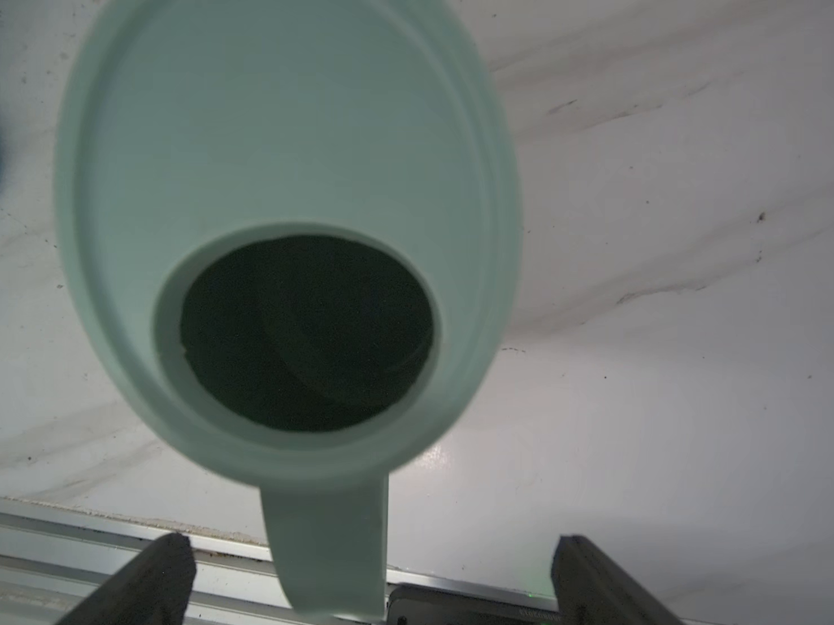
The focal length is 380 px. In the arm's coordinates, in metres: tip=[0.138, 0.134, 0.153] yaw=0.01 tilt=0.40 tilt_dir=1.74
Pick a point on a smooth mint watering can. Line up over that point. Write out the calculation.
Smooth mint watering can: at (261, 88)
Spot straight below the gripper: (394, 408)
Gap right in the image: about -0.014 m
Gap up in the image: about 0.086 m
Image right, in the arm's axes = (cos(yaw), sin(yaw)) = (cos(0.01), sin(0.01)) = (1.000, 0.010)
Image up, in the arm's axes = (-sin(yaw), cos(yaw)) = (-0.010, 1.000)
Move = gap right * image right + gap up * image up = -0.014 * (1.000, 0.010) + 0.086 * (-0.010, 1.000) = (-0.015, 0.086) m
Target = tip + move = (0.138, 0.134) + (-0.015, 0.086) = (0.123, 0.220) m
Length of the move = sqrt((-0.015)^2 + 0.086^2) = 0.087 m
Lined up before the move (within 0.02 m)? 0.087 >= 0.02, so no
